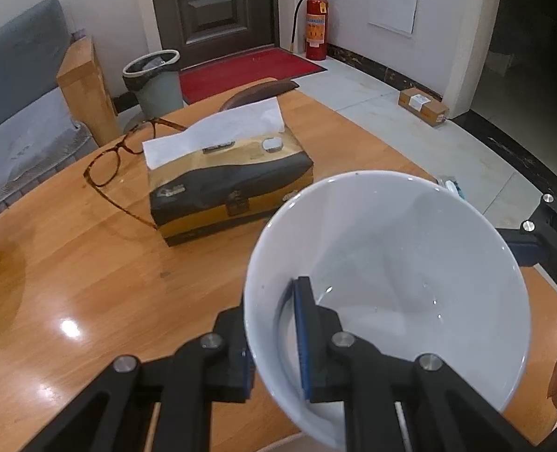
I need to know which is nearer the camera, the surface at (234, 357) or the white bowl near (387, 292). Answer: The surface at (234, 357).
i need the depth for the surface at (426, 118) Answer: Around 119 cm.
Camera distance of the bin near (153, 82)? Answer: Around 103 cm.
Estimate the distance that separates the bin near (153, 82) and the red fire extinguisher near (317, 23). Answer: Around 110 cm.
